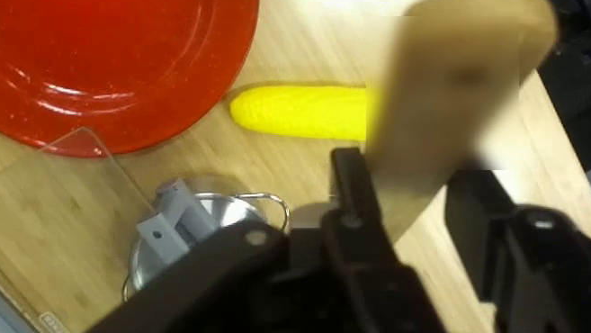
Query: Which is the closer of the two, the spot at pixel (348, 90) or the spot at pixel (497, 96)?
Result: The spot at pixel (497, 96)
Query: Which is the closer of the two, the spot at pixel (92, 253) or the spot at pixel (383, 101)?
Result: The spot at pixel (383, 101)
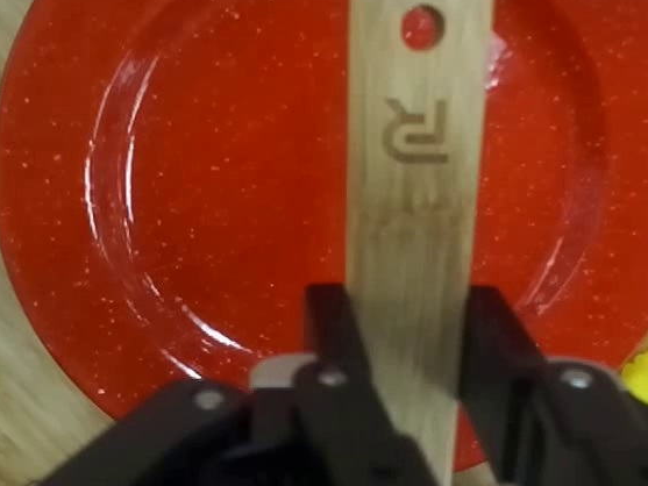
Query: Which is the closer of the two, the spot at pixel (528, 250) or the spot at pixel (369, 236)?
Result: The spot at pixel (369, 236)
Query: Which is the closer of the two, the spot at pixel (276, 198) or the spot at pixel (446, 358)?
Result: The spot at pixel (446, 358)
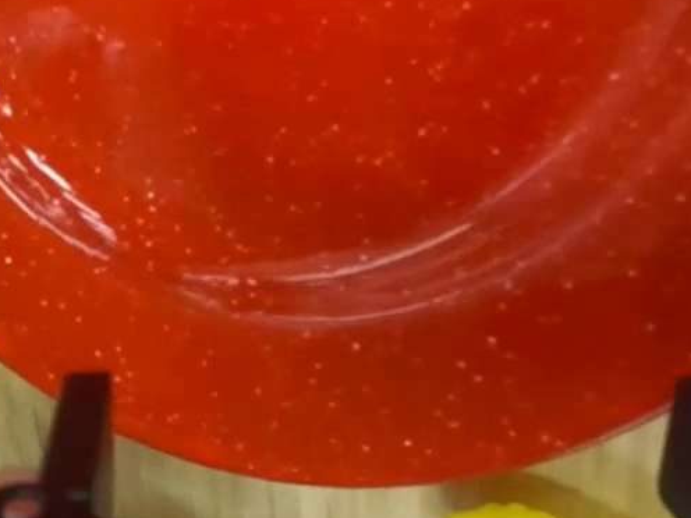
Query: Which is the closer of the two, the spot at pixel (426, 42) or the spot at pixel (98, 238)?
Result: The spot at pixel (426, 42)
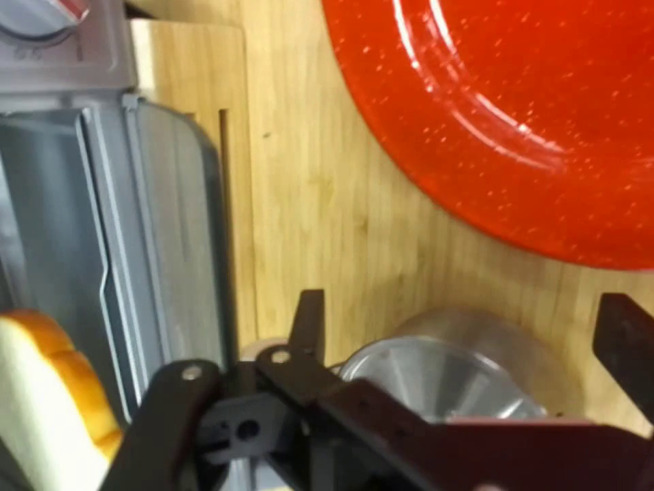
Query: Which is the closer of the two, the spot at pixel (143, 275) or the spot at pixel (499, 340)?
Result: The spot at pixel (499, 340)
